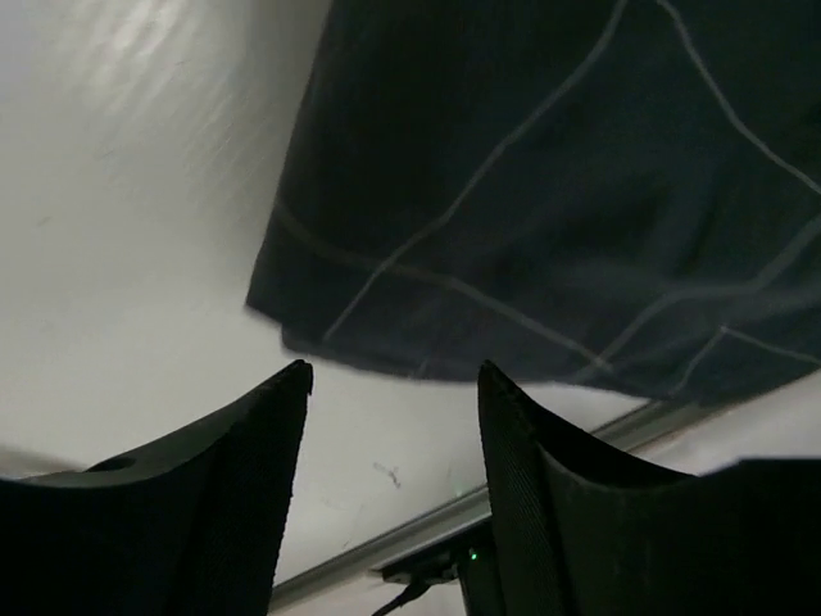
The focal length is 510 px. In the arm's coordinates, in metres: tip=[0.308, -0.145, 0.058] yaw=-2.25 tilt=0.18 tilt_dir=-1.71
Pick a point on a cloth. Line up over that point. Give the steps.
Cloth: at (566, 191)
Where the gripper would land: (381, 313)
Gap right in the image ≈ 0.051 m
Gap up in the image ≈ 0.044 m
Image right, in the arm's axes = (cos(yaw), sin(yaw)) = (cos(-2.25), sin(-2.25)) = (-0.628, -0.778)
Image up, in the arm's axes = (-sin(yaw), cos(yaw)) = (0.778, -0.628)
Move = gap right × image right + gap up × image up = 0.051 × (-0.628, -0.778) + 0.044 × (0.778, -0.628) = (0.002, -0.067) m
New position = tip + move = (0.308, -0.145) + (0.002, -0.067) = (0.310, -0.212) m
Distance to move = √(0.002² + (-0.067)²) = 0.067 m
Lined up before the move (within 0.02 m)? 0.067 ≥ 0.02, so no
